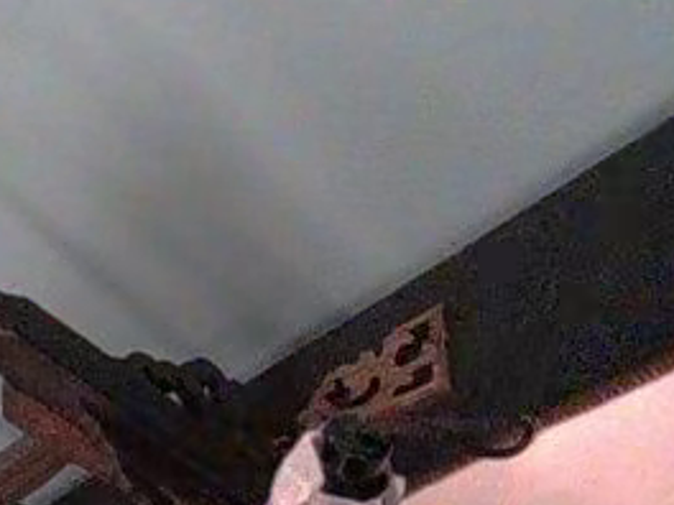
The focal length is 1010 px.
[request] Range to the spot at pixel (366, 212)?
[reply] ~35.7 cm
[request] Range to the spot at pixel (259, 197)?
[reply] ~34.9 cm
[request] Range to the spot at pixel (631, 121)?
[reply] ~33.8 cm
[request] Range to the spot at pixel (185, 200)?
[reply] ~34.8 cm
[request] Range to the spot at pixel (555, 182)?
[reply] ~35.1 cm
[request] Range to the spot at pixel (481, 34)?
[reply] ~31.6 cm
